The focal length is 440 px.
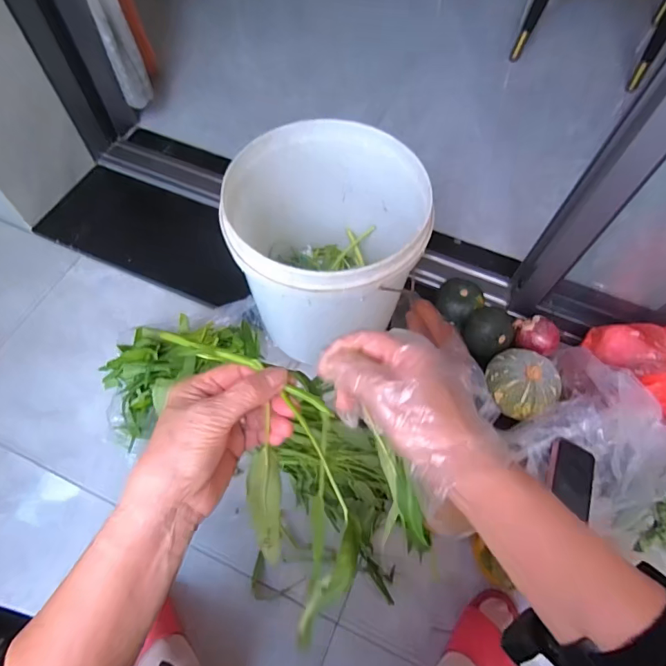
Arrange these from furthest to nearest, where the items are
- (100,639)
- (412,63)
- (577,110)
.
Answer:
(412,63), (577,110), (100,639)

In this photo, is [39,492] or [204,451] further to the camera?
[39,492]

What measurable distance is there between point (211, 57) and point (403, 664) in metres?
1.59

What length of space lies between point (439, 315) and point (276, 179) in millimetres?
395

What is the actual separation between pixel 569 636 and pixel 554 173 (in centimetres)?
119.4

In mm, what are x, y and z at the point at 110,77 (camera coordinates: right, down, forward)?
(-516, -593, 1007)

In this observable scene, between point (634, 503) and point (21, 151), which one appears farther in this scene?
point (21, 151)

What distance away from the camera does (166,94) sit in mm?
1192

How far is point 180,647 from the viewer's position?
603 millimetres

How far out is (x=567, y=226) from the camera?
705 millimetres

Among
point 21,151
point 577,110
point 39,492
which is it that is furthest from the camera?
point 577,110

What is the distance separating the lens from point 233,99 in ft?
4.04

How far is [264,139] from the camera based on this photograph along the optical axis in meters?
0.67

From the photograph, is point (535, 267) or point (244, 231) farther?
point (535, 267)

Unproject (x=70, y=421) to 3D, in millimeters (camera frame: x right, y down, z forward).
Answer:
(-490, 166, 811)

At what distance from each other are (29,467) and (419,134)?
1.17 meters

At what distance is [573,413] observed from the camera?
0.69m

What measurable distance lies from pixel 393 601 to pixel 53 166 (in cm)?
110.8

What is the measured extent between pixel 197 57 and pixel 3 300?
3.031ft

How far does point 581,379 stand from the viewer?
0.78 m

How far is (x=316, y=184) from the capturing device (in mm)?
796

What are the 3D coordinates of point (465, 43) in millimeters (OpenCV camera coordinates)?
(473, -1033, 1554)

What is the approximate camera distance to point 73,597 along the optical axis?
0.817 feet
